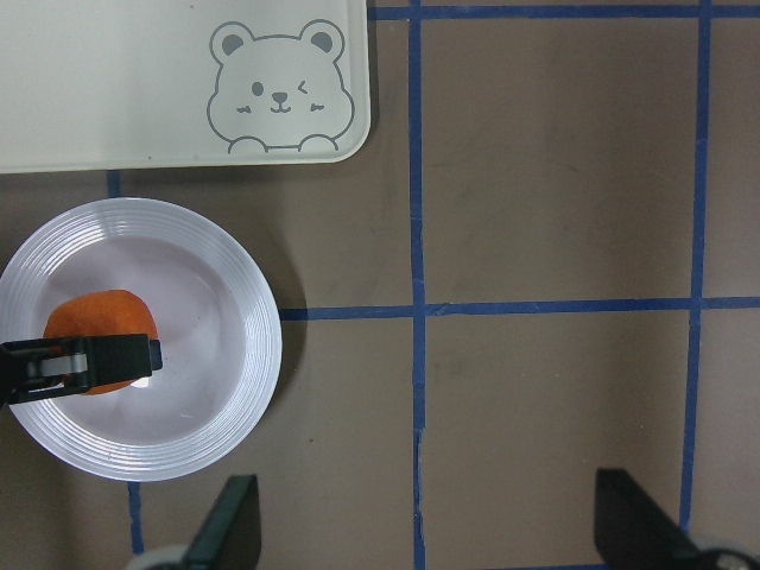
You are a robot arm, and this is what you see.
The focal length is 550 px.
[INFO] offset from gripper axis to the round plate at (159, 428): 0.19 m to the left; 0.08 m down
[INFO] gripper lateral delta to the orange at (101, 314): 0.21 m to the left
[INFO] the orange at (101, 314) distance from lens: 0.38 m
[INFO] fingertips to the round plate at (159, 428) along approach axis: 0.28 m
